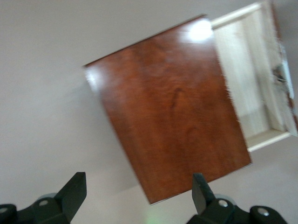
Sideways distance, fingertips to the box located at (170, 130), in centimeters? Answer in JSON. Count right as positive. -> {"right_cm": 5.3}
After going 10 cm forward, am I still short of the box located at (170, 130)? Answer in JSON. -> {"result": true}
